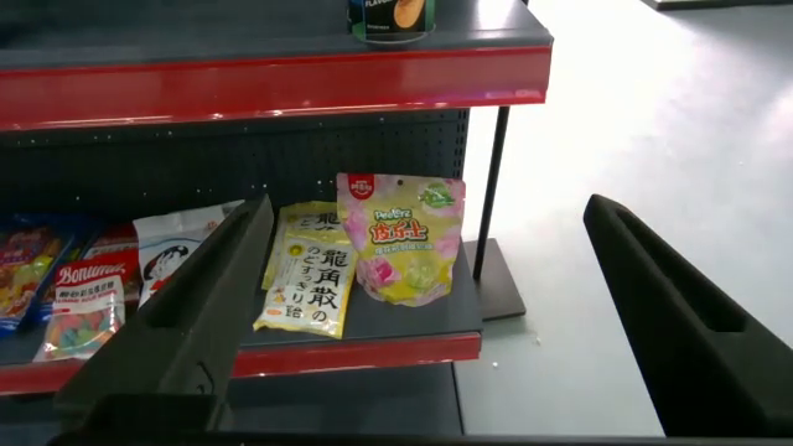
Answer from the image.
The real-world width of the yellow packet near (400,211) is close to 152 mm.
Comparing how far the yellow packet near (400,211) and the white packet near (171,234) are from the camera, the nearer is the yellow packet.
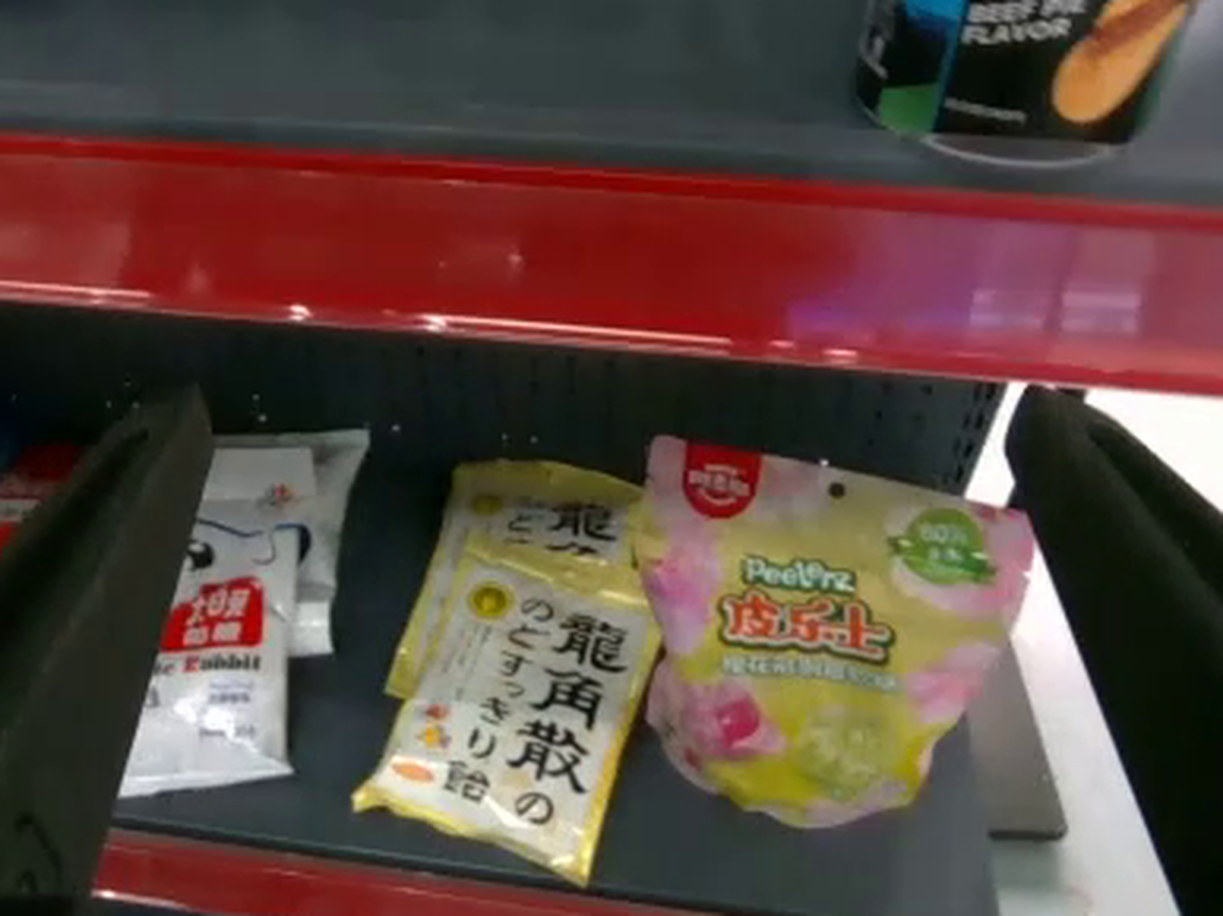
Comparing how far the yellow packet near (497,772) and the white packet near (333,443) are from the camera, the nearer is the yellow packet.
